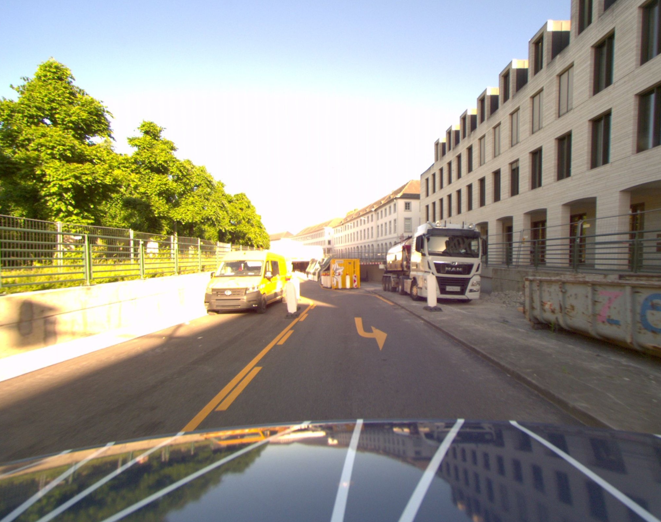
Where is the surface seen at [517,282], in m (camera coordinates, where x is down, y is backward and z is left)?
(0.93, -12.03, -8.14)

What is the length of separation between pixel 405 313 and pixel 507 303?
480 centimetres

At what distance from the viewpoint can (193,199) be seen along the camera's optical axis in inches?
963

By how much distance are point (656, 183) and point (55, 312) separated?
65.9 ft

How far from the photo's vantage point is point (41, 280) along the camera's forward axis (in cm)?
806

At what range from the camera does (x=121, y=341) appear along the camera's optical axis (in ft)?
25.1

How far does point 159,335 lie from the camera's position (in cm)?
863

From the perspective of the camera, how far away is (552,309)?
5832mm

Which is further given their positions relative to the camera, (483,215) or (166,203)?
(483,215)

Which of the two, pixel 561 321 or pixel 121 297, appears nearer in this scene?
pixel 561 321

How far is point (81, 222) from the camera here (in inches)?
637

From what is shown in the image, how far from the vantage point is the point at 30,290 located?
753cm

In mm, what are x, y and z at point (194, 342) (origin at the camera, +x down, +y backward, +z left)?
(2001, -7612, 3249)

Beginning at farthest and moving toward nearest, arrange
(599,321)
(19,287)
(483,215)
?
1. (483,215)
2. (19,287)
3. (599,321)

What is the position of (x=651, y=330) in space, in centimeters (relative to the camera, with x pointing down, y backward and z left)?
(97, -366, -448)

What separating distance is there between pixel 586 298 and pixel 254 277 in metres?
9.97

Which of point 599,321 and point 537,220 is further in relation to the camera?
point 537,220

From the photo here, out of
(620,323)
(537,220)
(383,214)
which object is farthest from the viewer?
(383,214)

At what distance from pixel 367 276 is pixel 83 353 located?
5036 cm

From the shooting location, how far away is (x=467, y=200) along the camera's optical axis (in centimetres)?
2868

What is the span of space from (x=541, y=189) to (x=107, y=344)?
2244 cm

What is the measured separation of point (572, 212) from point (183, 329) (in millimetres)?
23555

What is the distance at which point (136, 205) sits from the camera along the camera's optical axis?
76.1 feet
